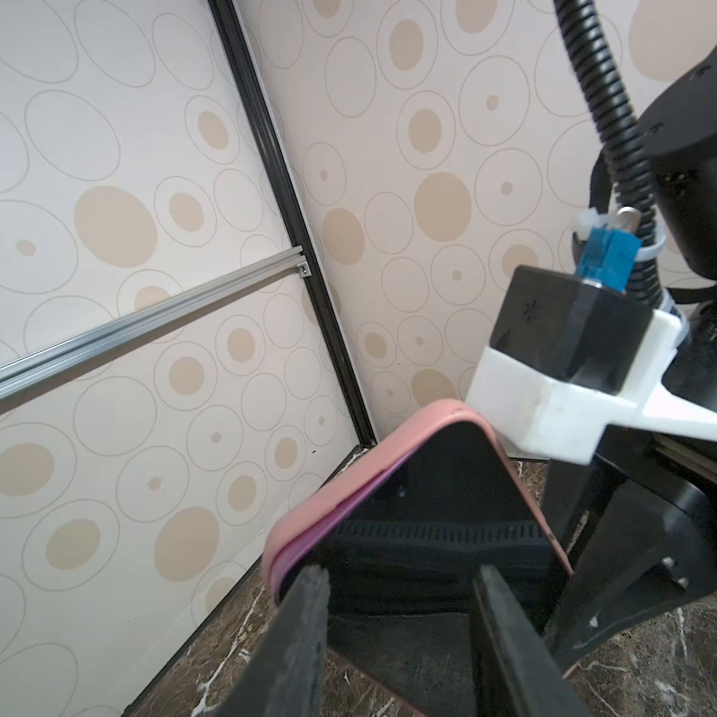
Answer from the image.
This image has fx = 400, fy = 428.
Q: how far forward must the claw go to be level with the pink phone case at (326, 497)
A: 0.021 meters
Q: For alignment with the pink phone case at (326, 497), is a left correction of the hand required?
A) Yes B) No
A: A
